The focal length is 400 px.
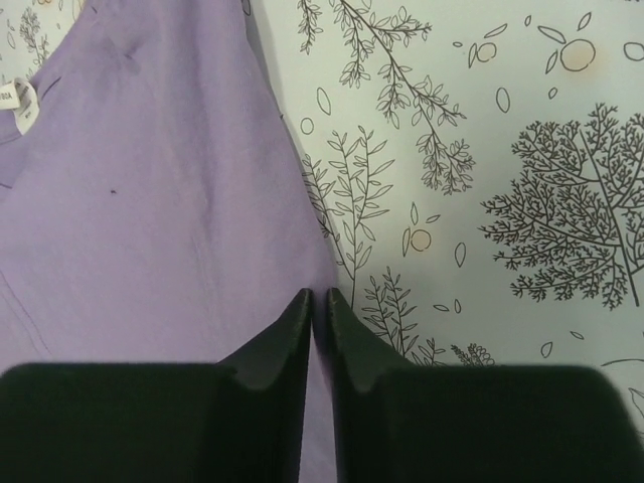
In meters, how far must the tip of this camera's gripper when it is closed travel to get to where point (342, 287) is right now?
0.010

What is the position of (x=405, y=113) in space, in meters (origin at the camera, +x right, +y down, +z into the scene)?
(0.029, -0.046, 0.138)

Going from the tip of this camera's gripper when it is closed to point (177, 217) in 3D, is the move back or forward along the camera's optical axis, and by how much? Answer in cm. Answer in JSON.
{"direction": "forward", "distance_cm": 3.2}

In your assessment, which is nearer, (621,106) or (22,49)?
(621,106)

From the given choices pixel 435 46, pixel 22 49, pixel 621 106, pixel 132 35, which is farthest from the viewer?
pixel 22 49

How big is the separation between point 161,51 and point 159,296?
112 millimetres

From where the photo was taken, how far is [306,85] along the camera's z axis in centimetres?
15.3

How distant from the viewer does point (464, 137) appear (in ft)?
0.428

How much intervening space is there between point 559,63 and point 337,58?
7.4 cm

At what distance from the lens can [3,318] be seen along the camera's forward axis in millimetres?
250

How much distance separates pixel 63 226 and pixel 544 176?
233mm

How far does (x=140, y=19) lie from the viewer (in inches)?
6.92

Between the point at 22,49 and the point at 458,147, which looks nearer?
the point at 458,147

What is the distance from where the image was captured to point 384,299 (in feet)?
0.478

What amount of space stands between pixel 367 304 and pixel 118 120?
5.96 inches

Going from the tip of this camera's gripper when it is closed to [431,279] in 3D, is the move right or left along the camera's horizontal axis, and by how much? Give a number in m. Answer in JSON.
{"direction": "right", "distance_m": 0.039}

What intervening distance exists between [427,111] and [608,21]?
0.054 meters

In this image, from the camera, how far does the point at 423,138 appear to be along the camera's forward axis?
0.136m

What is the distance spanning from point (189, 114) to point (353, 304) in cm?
11.5

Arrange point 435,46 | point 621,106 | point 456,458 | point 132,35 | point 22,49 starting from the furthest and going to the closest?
point 22,49
point 132,35
point 435,46
point 621,106
point 456,458

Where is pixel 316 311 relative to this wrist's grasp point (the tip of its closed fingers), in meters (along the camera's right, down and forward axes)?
(-0.001, 0.006, 0.000)

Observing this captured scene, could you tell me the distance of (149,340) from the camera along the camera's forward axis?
194mm

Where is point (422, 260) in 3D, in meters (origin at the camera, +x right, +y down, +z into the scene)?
(0.035, 0.005, 0.139)

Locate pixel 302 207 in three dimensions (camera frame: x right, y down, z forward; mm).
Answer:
(-8, -15, 155)

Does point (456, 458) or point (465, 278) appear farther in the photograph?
point (465, 278)

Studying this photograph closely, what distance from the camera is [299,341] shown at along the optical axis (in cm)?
10.8

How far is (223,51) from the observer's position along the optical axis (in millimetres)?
162
